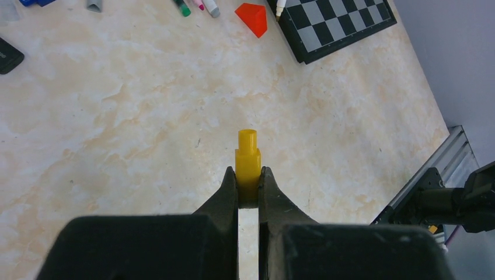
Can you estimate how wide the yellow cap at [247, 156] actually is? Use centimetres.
1.3
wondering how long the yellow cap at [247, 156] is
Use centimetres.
3.9
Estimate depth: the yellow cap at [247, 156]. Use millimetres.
123
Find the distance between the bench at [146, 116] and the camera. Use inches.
10.1
